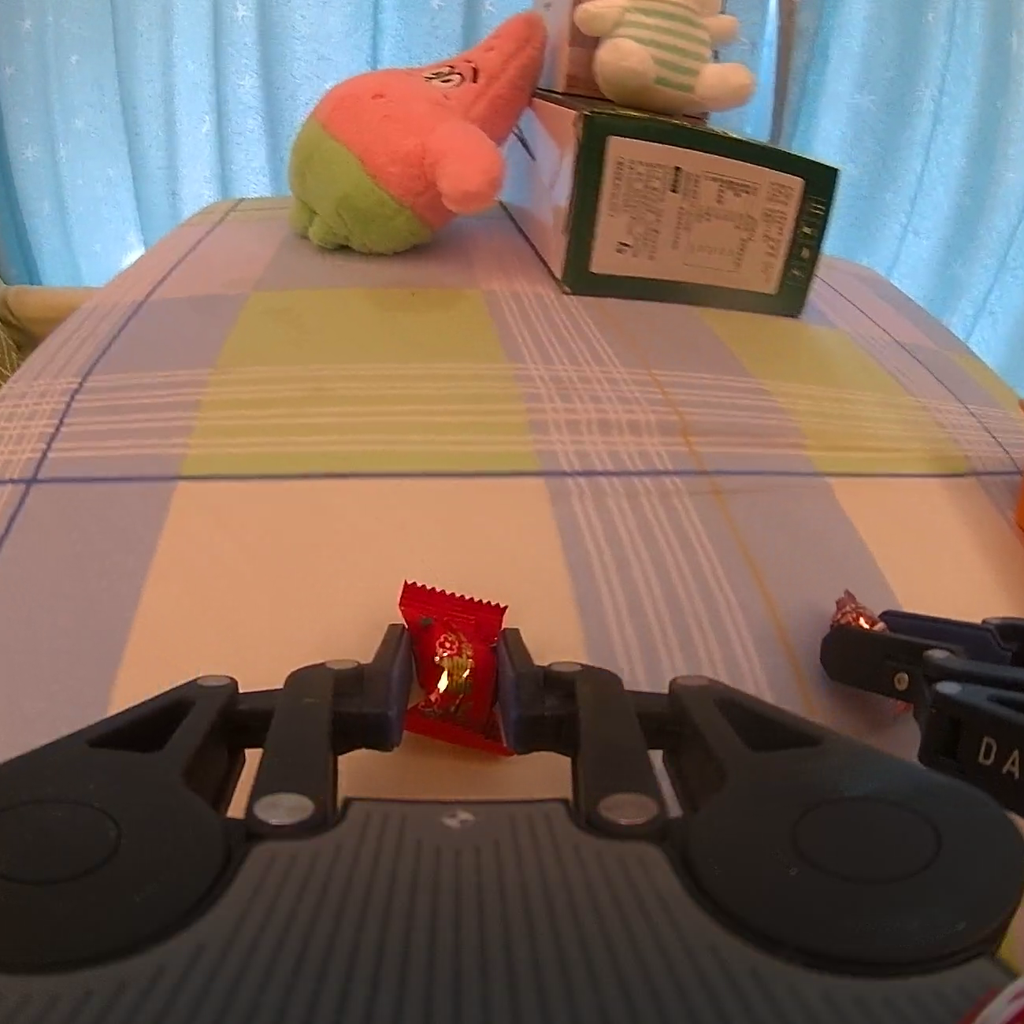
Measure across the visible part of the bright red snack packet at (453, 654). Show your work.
Real size ≈ 4.0 cm
Endpoints: (452, 594), (456, 743)
Apparent size = sqrt((456 - 452)^2 + (743 - 594)^2) = 149 px
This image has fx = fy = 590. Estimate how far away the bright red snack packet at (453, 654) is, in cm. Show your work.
Distance = focal length * real size / apparent size = 590 * 4.0 / 149 = 15.8 cm
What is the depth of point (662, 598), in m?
0.195
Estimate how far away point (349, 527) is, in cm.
21.0
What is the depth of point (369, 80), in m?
0.350
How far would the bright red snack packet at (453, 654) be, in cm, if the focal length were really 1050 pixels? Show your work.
Distance = focal length * real size / apparent size = 1050 * 4.0 / 149 = 28.2 cm
